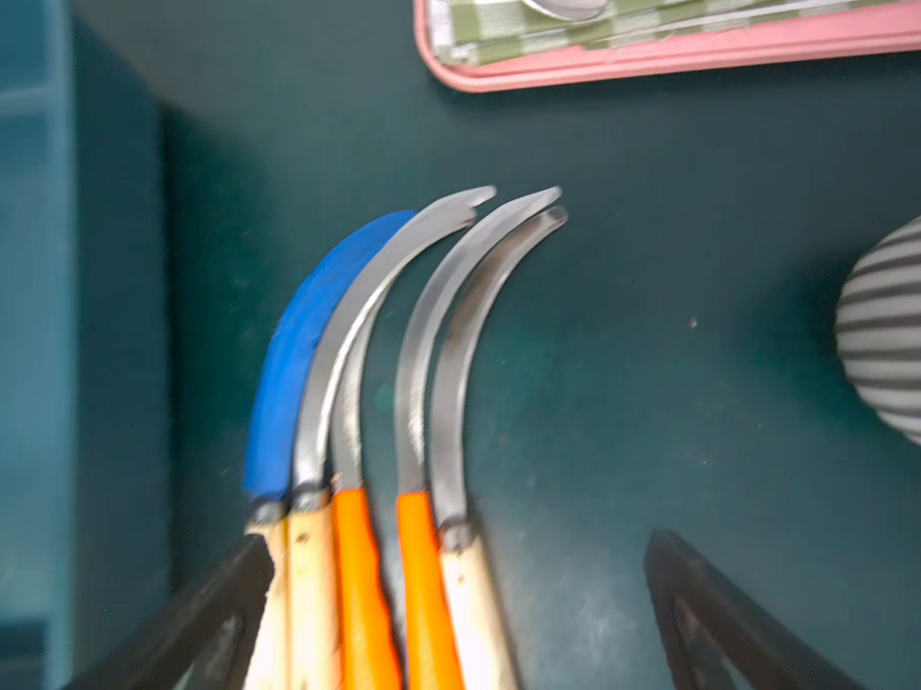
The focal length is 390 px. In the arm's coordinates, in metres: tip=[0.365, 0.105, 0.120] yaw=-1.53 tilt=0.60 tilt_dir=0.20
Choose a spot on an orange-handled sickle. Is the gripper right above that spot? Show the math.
Orange-handled sickle: at (431, 645)
Going straight down, the gripper lands at: (470, 471)
Offset right in the image ≈ -0.017 m
Offset up in the image ≈ -0.070 m
Image right, in the arm's axes = (cos(yaw), sin(yaw)) = (cos(-1.53), sin(-1.53)) = (0.041, -0.999)
Image up, in the arm's axes = (-sin(yaw), cos(yaw)) = (0.999, 0.041)
Move = offset right × image right + offset up × image up = -0.017 × (0.041, -0.999) + (-0.070) × (0.999, 0.041) = (-0.071, 0.014) m
New position = tip + move = (0.365, 0.105) + (-0.071, 0.014) = (0.294, 0.119) m
Distance to move = √((-0.071)² + 0.014²) = 0.072 m
Lined up (within 0.02 m)? 0.072 ≥ 0.02, so no
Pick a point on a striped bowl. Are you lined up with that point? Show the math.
Striped bowl: at (903, 283)
Going straight down, the gripper lands at: (470, 471)
Offset right in the image ≈ 0.163 m
Offset up in the image ≈ 0.077 m
Image right, in the arm's axes = (cos(yaw), sin(yaw)) = (cos(-1.53), sin(-1.53)) = (0.041, -0.999)
Image up, in the arm's axes = (-sin(yaw), cos(yaw)) = (0.999, 0.041)
Move = offset right × image right + offset up × image up = 0.163 × (0.041, -0.999) + 0.077 × (0.999, 0.041) = (0.084, -0.160) m
New position = tip + move = (0.365, 0.105) + (0.084, -0.160) = (0.449, -0.055) m
Distance to move = √(0.084² + (-0.160)²) = 0.181 m
Lined up (within 0.02 m)? 0.181 ≥ 0.02, so no
